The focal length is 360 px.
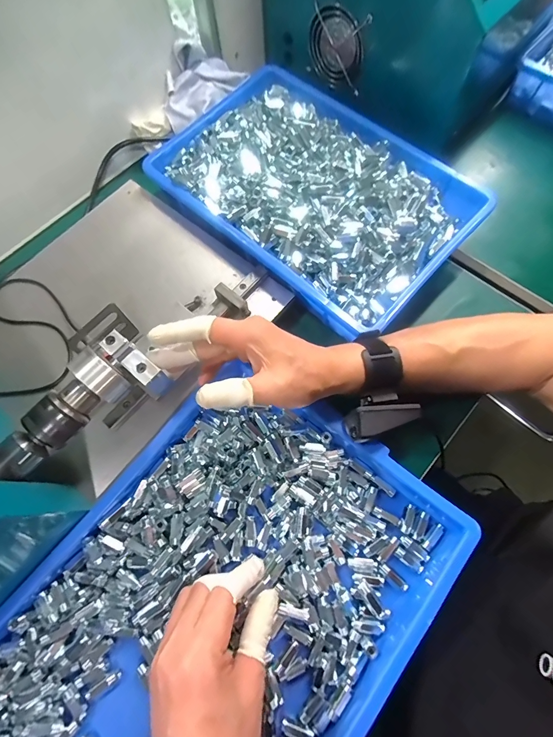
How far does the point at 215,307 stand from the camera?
1.366 feet

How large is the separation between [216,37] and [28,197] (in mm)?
347

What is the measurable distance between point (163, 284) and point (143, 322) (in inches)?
2.17

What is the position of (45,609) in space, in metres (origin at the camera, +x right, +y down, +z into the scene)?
(-0.208, 0.217, 0.322)

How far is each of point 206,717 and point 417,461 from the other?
282mm

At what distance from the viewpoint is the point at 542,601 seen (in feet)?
0.79

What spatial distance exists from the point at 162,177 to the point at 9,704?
0.55m

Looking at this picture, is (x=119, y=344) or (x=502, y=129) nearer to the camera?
(x=119, y=344)

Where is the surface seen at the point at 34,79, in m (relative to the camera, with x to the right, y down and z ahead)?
(-0.283, -0.338, 0.417)

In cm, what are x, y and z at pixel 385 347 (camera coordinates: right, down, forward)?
(9.9, -1.9, 32.5)

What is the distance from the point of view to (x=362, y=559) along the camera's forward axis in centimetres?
33.6

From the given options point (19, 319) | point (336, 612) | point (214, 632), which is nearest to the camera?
point (214, 632)

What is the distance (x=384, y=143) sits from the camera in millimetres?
449

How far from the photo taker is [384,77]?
0.50 meters

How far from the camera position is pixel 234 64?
541 millimetres

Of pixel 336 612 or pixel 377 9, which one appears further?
pixel 377 9

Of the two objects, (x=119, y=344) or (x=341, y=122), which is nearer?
(x=119, y=344)

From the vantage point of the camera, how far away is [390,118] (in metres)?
0.54

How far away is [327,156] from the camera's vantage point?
445 millimetres

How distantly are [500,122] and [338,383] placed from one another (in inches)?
20.16

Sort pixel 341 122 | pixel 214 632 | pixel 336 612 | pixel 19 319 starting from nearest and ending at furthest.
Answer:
pixel 214 632 → pixel 336 612 → pixel 19 319 → pixel 341 122

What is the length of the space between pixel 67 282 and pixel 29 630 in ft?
1.18

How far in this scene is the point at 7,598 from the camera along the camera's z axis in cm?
31.8
